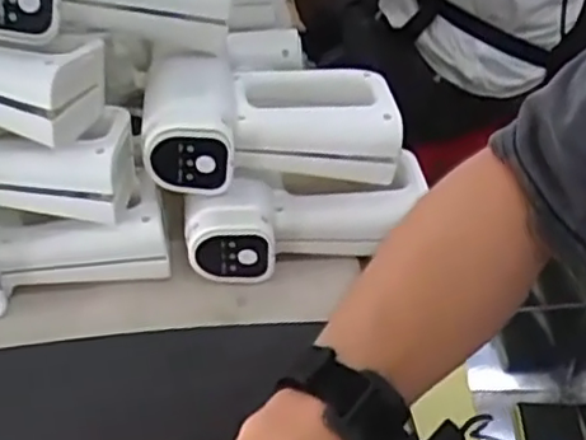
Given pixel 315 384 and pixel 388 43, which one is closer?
pixel 315 384

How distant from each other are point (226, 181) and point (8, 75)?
0.526 ft

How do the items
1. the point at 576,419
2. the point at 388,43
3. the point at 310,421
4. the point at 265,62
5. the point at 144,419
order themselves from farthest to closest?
the point at 576,419 → the point at 388,43 → the point at 265,62 → the point at 144,419 → the point at 310,421

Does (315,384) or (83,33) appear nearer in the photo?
(315,384)

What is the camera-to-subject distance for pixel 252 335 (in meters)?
0.523

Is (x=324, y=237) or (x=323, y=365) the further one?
(x=324, y=237)

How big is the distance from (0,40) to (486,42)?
0.661 metres

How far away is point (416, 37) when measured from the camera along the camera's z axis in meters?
1.061

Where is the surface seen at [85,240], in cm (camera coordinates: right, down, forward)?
(-14.9, 1.5, 55.0)

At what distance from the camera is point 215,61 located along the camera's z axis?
58.5 centimetres

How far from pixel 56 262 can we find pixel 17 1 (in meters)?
0.182

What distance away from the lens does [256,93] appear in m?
0.589

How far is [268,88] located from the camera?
593mm

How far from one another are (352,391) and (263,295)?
8.69 inches

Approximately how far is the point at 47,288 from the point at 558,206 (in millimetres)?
371

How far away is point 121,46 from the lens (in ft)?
1.925

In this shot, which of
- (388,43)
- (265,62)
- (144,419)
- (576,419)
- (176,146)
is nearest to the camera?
(144,419)

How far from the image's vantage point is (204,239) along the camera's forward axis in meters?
0.545

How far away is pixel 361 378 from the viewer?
354mm

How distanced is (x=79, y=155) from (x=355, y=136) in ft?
0.628

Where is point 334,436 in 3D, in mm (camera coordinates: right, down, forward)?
(19, 96, 340)

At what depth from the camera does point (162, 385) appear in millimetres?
490

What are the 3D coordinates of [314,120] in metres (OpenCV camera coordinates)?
(0.015, -0.072, 0.554)
